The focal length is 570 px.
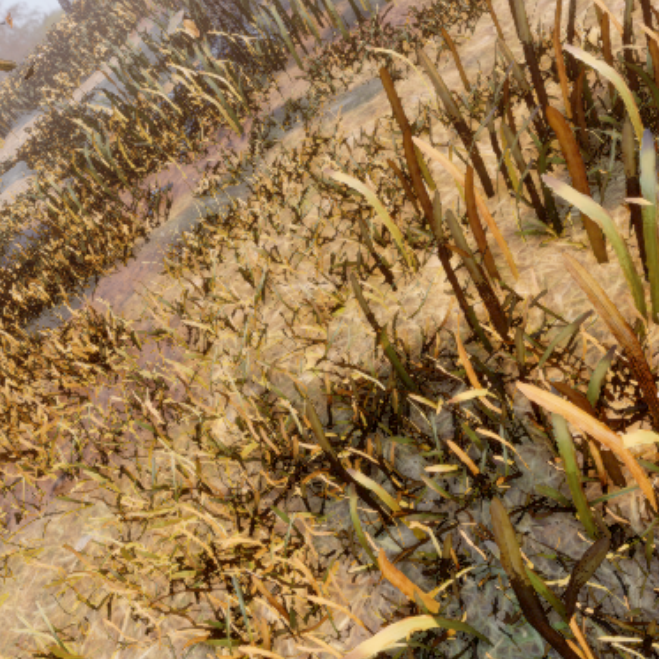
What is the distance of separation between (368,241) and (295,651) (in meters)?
2.67

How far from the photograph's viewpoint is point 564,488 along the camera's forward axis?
263 centimetres

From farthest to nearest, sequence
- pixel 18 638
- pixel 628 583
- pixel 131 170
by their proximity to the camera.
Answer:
pixel 131 170 → pixel 18 638 → pixel 628 583

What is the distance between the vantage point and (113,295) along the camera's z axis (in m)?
7.24

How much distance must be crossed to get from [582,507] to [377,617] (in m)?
1.17

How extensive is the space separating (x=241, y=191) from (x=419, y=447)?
17.1ft

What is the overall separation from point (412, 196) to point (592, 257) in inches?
65.7

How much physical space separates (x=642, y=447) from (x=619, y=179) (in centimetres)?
215

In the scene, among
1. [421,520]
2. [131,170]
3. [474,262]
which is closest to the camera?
[421,520]

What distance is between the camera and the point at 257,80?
9799mm

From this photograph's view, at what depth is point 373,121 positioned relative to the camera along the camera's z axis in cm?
692

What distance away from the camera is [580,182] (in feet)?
10.2

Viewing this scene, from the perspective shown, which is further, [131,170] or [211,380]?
[131,170]

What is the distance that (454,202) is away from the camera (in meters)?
4.82

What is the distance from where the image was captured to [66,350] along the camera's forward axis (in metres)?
5.96

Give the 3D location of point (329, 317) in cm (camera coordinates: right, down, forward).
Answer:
(0, -9, 457)

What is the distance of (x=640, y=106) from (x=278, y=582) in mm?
3789

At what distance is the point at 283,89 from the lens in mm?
9550

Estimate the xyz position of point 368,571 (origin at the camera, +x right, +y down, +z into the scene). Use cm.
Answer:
(19, 116, 263)

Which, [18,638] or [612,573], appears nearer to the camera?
[612,573]

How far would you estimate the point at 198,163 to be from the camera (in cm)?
927

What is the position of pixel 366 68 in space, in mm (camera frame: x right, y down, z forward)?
(514, -3637, 8245)

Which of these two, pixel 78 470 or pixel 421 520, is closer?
pixel 421 520
